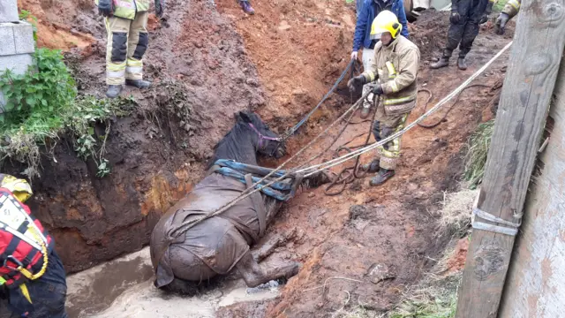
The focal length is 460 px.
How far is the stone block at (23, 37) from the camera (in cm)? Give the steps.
Edge pixels: (21, 21), (25, 53)
Actual span ≈ 32.9 cm
Apparent span = √((25 - 21)² + (53 - 21)²) = 32 px
Depth = focal length · actual span / apparent span = 460 · 32.9 / 32 = 472.9 cm
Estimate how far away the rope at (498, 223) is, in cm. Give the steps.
Edge pixels: (471, 216), (516, 233)
Actual span ≈ 18.9 cm
Apparent span = √((516 - 471)² + (233 - 216)²) = 48 px
Depth = focal length · actual span / apparent span = 460 · 18.9 / 48 = 181.1 cm
